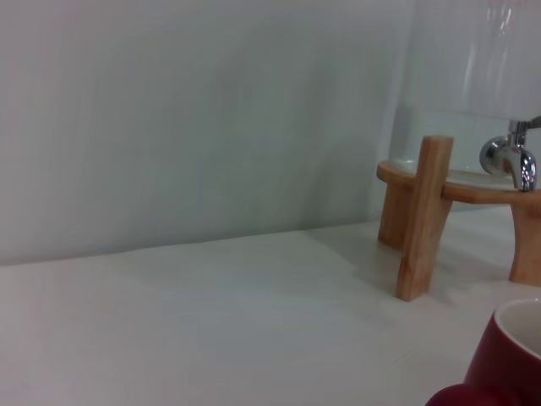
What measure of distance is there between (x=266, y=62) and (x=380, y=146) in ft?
0.688

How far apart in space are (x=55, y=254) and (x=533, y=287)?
449 millimetres

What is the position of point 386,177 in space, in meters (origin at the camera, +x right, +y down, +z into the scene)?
(0.112, -0.026, 0.475)

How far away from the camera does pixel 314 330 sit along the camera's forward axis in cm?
36.9

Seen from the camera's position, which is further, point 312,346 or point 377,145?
point 377,145

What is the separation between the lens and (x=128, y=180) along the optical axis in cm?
47.3

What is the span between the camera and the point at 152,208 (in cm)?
49.6

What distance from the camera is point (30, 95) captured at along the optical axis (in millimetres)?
404

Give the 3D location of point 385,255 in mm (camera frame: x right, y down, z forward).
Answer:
(129, 53, 551)

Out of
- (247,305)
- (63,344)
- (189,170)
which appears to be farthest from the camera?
(189,170)

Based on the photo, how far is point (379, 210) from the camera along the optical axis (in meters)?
0.690

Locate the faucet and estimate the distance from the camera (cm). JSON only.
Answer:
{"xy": [511, 156], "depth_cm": 39.6}

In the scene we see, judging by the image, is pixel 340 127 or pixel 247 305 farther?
pixel 340 127

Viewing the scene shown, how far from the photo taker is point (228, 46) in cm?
48.8

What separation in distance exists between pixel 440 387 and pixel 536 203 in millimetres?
216

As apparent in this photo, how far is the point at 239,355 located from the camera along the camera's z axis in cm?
32.6

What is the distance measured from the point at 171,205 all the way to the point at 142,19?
17.2cm

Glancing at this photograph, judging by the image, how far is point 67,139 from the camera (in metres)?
0.430
